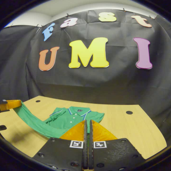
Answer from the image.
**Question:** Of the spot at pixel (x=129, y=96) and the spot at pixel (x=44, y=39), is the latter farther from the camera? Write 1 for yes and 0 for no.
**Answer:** 1

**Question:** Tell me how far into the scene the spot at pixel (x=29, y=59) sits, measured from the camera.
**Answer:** Approx. 71.1 cm

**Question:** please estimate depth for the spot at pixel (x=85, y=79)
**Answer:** Approx. 61.6 cm

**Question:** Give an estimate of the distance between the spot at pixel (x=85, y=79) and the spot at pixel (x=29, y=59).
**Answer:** Approx. 79.2 cm

